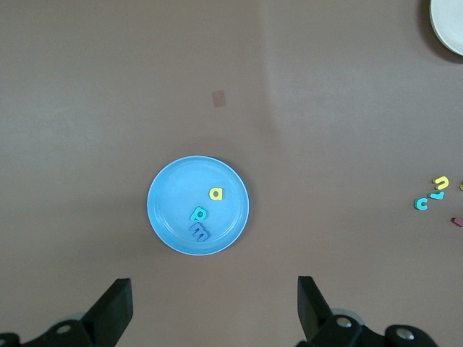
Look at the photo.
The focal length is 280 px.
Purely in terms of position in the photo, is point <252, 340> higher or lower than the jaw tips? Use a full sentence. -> Point <252, 340> is lower in the photo.
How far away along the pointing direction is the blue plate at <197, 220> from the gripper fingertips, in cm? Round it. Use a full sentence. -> Along the gripper's pointing direction, the blue plate at <197, 220> lies ahead of the fingertips by 40 cm.
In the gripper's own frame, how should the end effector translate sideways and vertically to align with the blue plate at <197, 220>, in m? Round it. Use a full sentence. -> The in-plane displacement from the gripper axis to the blue plate at <197, 220> amounts to 0.06 m to the left and 0.06 m down.
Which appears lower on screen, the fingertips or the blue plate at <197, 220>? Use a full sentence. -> In the image, the fingertips appear lower than the blue plate at <197, 220>.
